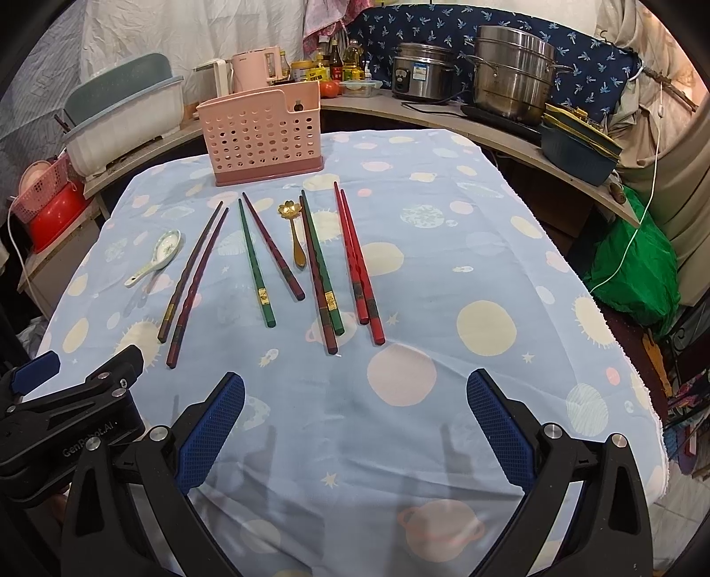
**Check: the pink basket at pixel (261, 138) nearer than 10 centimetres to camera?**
Nope

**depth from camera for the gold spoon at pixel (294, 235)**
About 29.4 centimetres.

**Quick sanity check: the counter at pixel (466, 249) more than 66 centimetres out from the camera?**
Nope

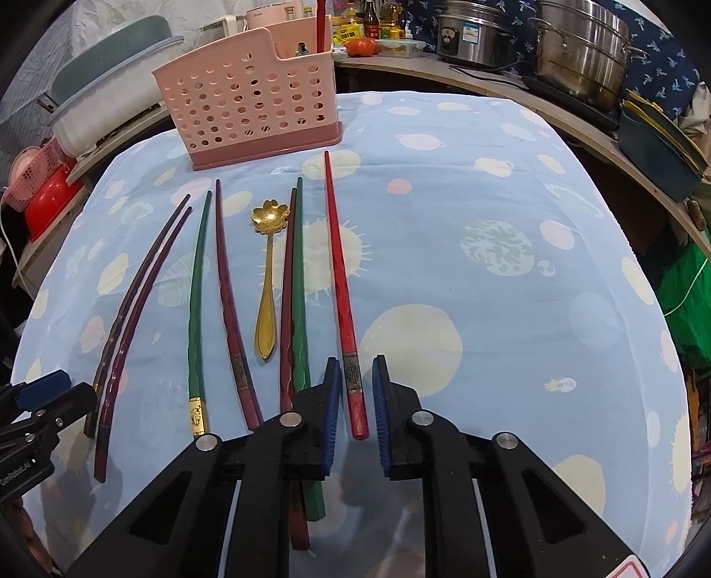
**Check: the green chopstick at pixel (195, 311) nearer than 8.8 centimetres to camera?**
Nope

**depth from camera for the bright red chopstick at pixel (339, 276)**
About 15.7 centimetres.

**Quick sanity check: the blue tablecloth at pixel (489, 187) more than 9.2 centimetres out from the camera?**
Yep

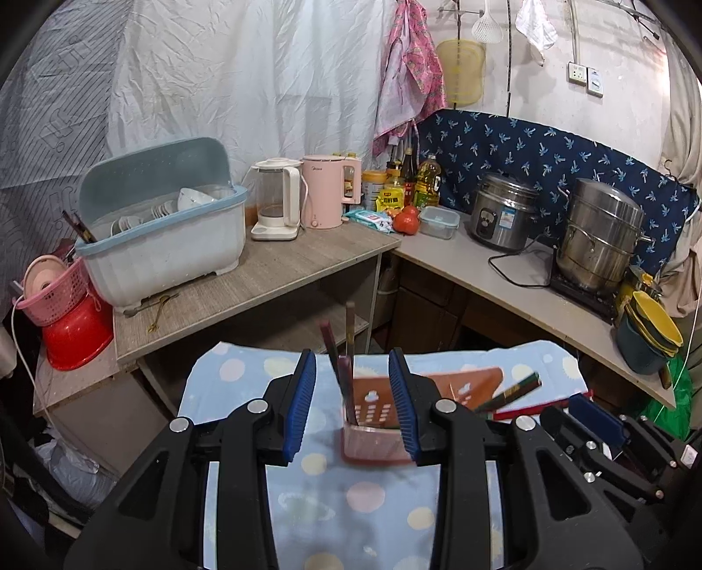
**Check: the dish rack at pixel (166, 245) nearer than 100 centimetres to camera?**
Yep

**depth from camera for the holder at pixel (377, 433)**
About 23.1 centimetres.

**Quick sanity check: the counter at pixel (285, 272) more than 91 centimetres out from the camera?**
Nope

